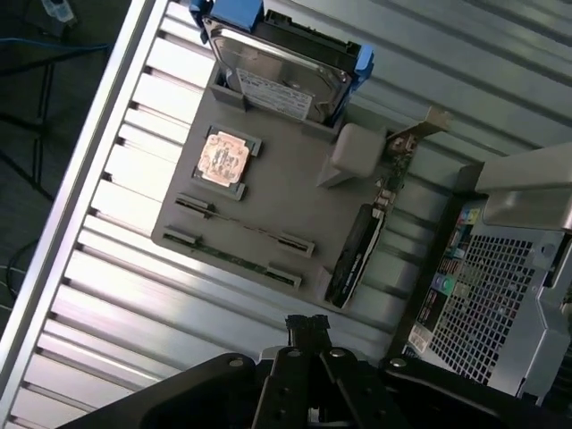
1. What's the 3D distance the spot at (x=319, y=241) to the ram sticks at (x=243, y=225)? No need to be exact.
About 8cm
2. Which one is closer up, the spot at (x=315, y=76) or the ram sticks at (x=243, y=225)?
The spot at (x=315, y=76)
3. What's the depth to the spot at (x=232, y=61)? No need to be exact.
About 25cm
